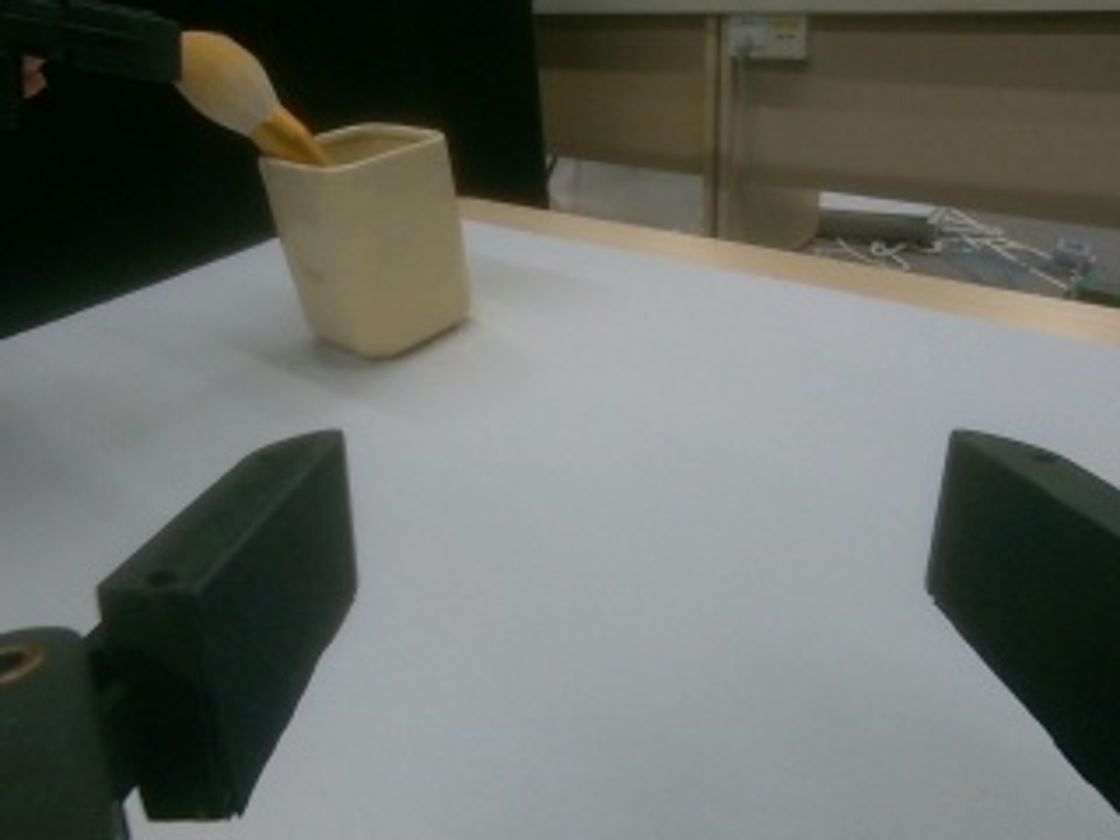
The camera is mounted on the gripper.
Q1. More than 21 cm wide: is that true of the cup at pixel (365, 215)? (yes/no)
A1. no

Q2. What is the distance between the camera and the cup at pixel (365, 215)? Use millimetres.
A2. 376 mm

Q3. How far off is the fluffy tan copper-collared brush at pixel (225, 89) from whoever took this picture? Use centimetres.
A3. 34.8 cm

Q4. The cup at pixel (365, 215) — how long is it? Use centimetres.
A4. 13.4 cm

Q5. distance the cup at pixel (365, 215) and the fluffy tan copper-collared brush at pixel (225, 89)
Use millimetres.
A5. 82 mm

